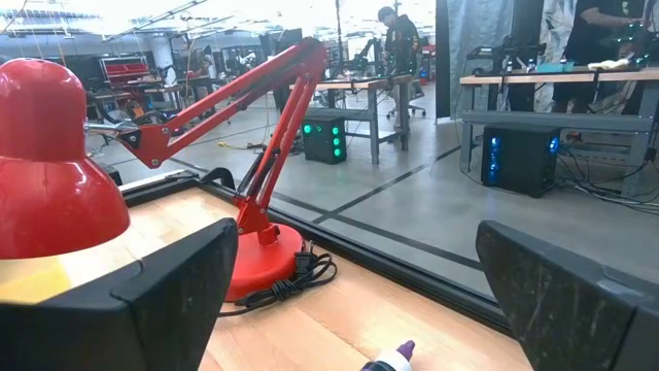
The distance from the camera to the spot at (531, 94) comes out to 9.0 feet.
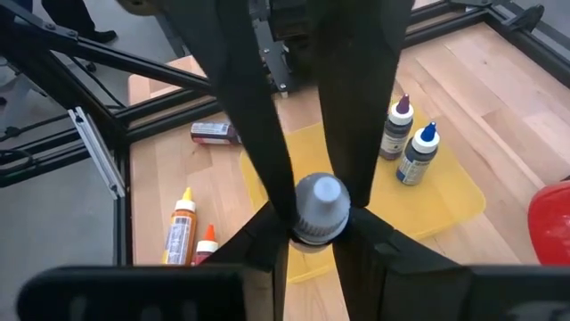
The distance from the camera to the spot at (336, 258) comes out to 0.3 feet.
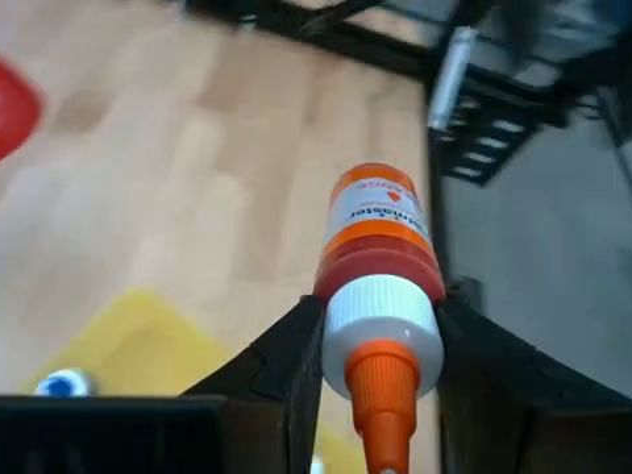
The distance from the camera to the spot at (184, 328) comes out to 1.3 feet.
